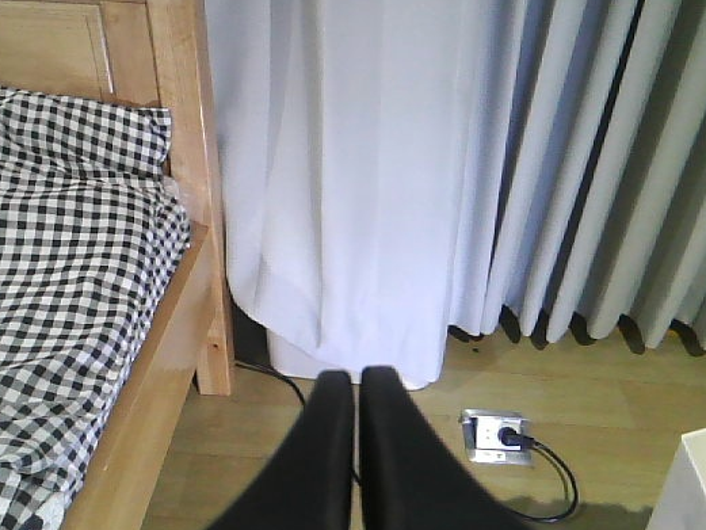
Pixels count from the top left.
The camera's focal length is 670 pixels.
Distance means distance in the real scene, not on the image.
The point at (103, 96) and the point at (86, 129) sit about 6 cm from each other.
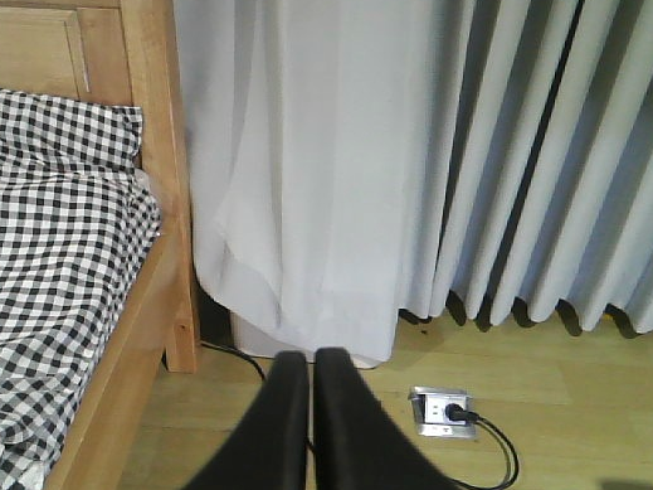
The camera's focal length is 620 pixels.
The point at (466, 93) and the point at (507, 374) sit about 62 cm from each other.
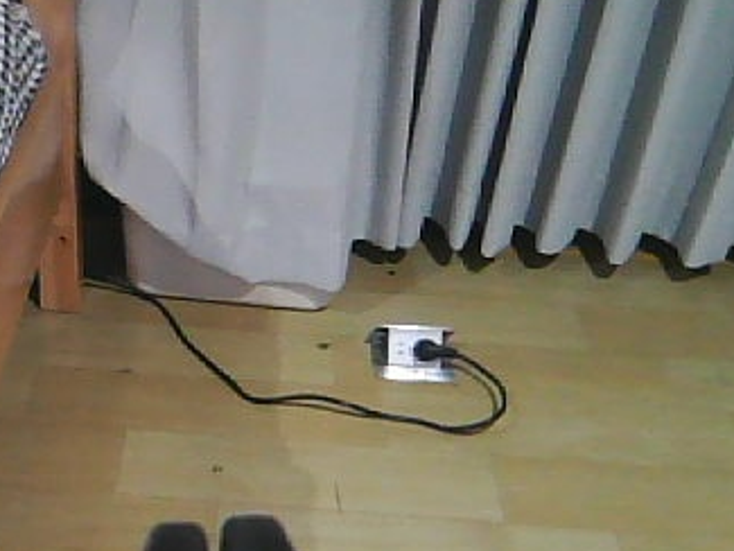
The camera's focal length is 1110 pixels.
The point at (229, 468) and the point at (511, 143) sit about 71 cm from each other.
